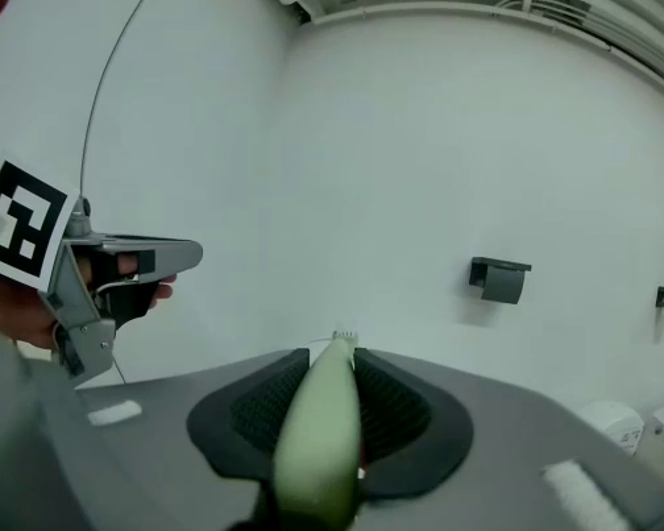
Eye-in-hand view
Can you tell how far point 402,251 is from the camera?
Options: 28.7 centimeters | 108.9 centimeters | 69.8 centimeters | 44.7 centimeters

69.8 centimeters

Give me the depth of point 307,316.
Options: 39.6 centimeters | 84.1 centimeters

84.1 centimeters

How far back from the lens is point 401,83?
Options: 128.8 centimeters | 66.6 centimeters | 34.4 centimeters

66.6 centimeters

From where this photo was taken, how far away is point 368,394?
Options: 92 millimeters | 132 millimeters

92 millimeters

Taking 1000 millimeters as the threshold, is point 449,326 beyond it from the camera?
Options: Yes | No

No

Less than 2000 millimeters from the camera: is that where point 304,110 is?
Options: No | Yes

Yes

